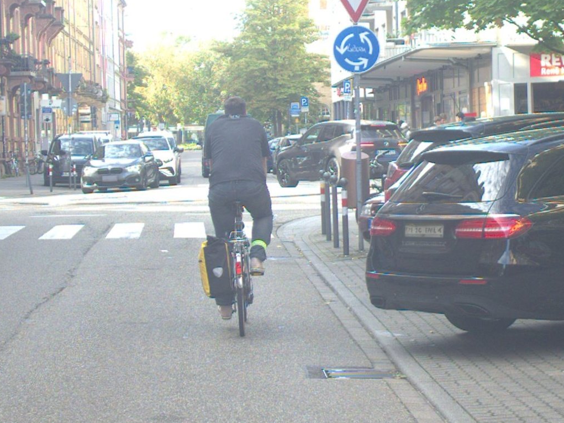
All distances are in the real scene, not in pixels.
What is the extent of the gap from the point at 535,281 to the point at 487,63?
44.3 metres

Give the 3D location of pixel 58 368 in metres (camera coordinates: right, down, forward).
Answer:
(-1.49, 1.04, 12.61)

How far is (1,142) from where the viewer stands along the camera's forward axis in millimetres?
71174

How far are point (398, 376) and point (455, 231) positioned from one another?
1.13 meters

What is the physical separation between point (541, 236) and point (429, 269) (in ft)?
2.99

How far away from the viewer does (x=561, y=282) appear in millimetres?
12207

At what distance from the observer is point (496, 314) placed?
1230 centimetres

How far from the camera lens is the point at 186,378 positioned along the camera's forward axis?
39.5ft

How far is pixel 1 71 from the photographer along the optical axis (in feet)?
233

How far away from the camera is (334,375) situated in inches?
491

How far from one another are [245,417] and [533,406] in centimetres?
160

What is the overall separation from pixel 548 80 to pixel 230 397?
135ft

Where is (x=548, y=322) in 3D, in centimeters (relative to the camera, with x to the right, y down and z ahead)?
(172, 71, 1229)

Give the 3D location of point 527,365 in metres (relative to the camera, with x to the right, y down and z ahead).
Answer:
(1.60, 1.00, 12.35)

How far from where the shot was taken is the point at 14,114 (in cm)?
7750

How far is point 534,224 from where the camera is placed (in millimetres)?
12267

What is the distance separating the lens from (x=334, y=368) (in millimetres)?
12576

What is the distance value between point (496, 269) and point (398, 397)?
1498mm
